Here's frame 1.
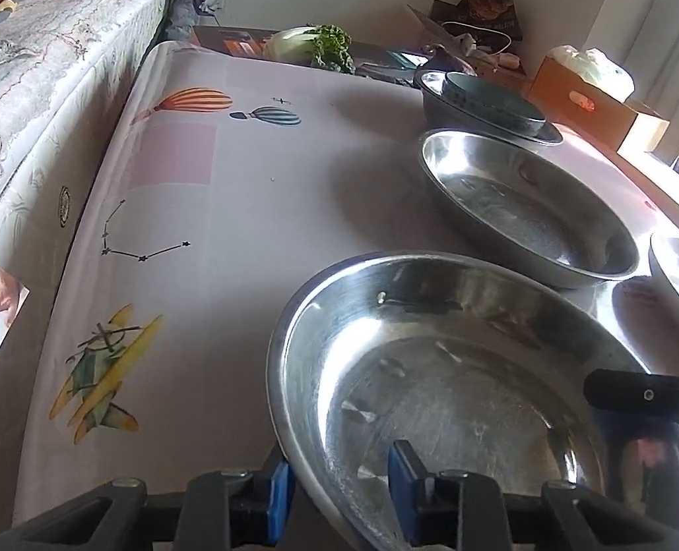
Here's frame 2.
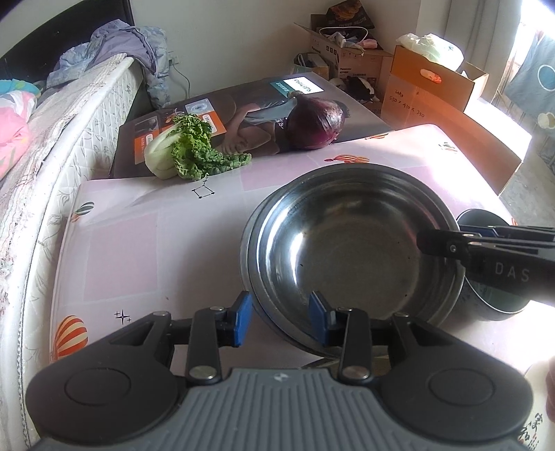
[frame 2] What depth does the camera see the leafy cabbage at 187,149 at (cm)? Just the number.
34.1
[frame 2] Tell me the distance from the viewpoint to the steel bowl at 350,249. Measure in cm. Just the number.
20.3
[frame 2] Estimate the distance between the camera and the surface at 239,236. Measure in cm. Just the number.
25.8
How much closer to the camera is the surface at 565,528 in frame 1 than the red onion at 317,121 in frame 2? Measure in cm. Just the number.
29.0
